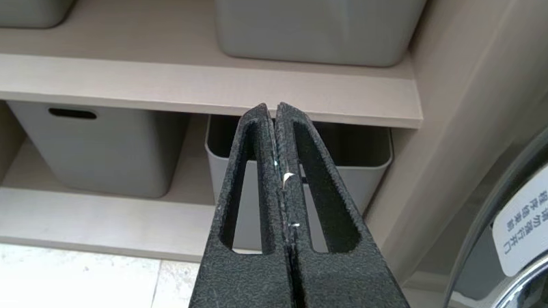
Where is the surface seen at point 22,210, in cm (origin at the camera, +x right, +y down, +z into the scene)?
(-51.7, 11.7, 85.6)

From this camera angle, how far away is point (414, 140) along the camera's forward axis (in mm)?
548

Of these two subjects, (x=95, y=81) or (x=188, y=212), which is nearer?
(x=95, y=81)

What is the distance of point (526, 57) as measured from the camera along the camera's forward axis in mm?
369

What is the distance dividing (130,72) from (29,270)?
20.97 inches

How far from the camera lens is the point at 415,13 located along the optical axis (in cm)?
49.2

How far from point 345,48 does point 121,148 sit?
17.04 inches

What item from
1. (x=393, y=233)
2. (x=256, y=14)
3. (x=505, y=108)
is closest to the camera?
(x=505, y=108)

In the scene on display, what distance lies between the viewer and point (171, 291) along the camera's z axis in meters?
0.830

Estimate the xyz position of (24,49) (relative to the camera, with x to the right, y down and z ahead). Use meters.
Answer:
(-0.334, -0.140, 0.550)

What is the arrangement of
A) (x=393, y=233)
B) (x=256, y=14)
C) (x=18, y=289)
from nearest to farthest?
(x=256, y=14) < (x=393, y=233) < (x=18, y=289)

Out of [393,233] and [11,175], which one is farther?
[11,175]

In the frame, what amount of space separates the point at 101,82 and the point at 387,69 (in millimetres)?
359

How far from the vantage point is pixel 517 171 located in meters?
0.327

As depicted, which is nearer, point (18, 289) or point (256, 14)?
point (256, 14)

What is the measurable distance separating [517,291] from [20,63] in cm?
58.1

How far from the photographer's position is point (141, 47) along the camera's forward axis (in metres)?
0.566

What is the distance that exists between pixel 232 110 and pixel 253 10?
0.118 metres

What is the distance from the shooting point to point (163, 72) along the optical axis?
542 millimetres

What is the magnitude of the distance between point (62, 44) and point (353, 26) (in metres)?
0.380

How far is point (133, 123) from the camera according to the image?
69.2 centimetres

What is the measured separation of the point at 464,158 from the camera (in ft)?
1.557

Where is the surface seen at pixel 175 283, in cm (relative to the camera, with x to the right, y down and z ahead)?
(-19.2, 25.0, 84.1)
